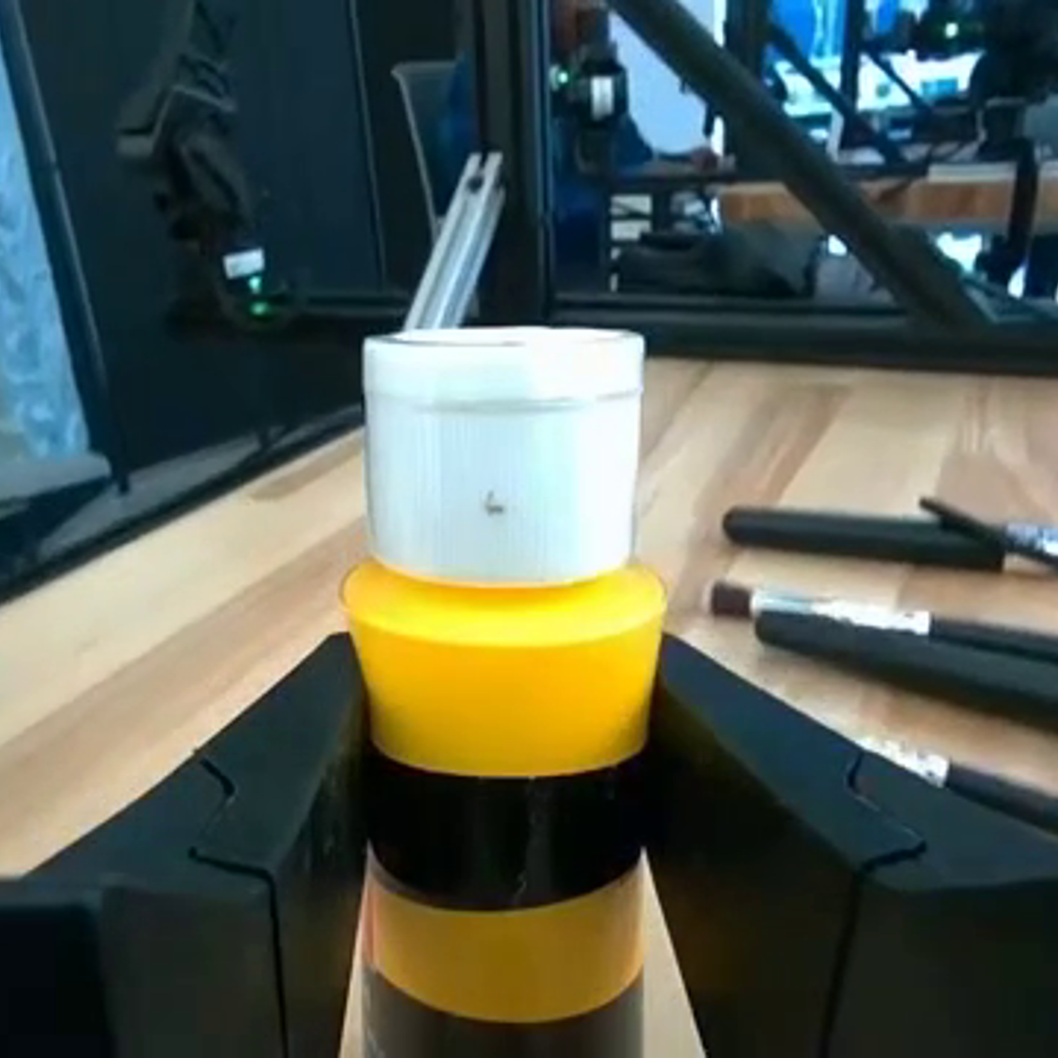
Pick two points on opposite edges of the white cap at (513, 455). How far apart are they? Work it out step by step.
Physical span ≈ 2.4 cm
Edge pixels: (368, 455), (636, 455)
Apparent span = 636 − 368 = 268 px
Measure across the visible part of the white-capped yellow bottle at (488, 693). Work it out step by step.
Physical span ≈ 2.6 cm
Edge pixels: (368, 693), (650, 693)
Apparent span = 650 − 368 = 282 px
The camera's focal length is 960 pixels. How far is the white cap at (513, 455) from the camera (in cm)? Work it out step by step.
Depth = focal length × physical span / apparent span = 960 × 2.4 / 268 = 8.6 cm
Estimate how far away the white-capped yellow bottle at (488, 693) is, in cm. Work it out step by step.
Depth = focal length × physical span / apparent span = 960 × 2.6 / 282 = 8.9 cm
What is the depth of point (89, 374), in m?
2.932
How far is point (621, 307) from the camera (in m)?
0.546
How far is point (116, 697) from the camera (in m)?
0.233
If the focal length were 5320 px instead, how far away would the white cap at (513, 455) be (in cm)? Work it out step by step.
Depth = focal length × physical span / apparent span = 5320 × 2.4 / 268 = 47.6 cm
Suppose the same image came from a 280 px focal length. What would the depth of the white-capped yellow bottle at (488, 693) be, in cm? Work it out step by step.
Depth = focal length × physical span / apparent span = 280 × 2.6 / 282 = 2.6 cm
